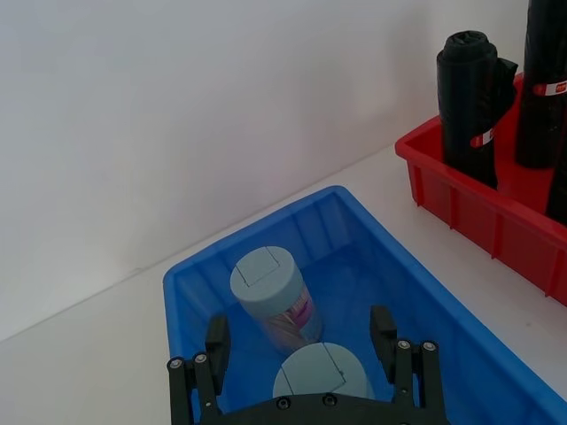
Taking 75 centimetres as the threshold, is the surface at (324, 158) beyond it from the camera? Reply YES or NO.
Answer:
NO
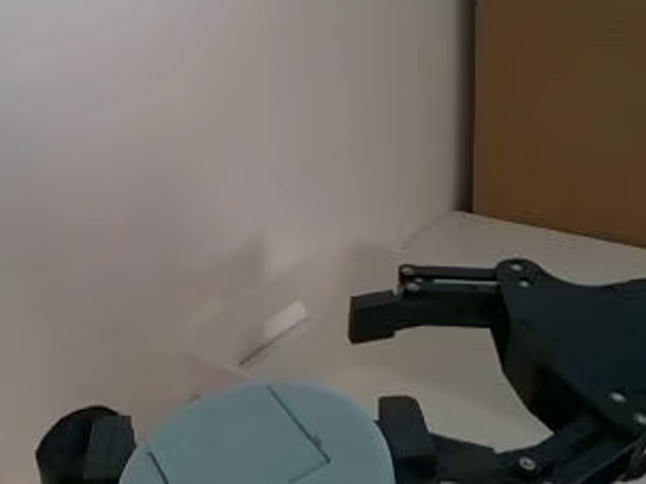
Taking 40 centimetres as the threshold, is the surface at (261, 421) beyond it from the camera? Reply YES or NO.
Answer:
NO
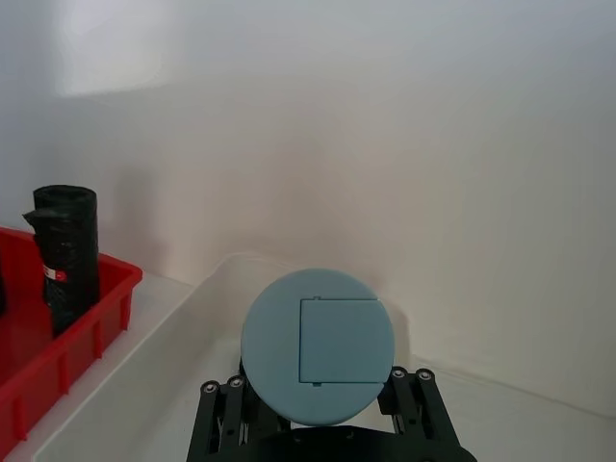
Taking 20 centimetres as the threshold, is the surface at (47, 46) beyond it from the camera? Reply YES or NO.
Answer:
YES
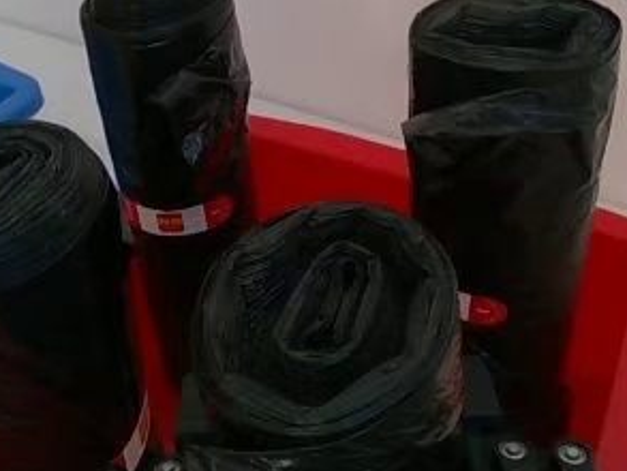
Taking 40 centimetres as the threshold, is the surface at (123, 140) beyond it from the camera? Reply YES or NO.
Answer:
NO
